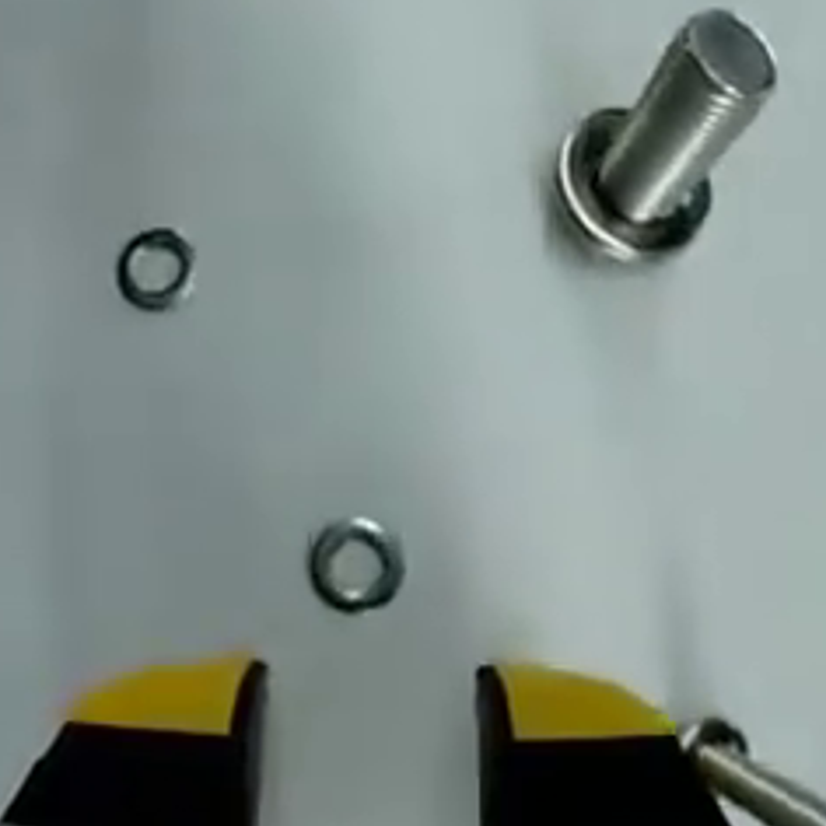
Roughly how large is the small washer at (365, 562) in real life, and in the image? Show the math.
True span: about 1.9 cm
Edges: (310, 577), (401, 554)
Span in the image = sqrt((401 - 310)^2 + (577 - 554)^2) = 94 px
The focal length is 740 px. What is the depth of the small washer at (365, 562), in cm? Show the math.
Depth = focal length * true span / span in the image = 740 * 1.9 / 94 = 15.0 cm
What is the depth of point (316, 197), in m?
0.17
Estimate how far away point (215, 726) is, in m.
0.08
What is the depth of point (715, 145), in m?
0.12
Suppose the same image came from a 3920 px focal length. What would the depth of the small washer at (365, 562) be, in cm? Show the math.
Depth = focal length * true span / span in the image = 3920 * 1.9 / 94 = 79.2 cm
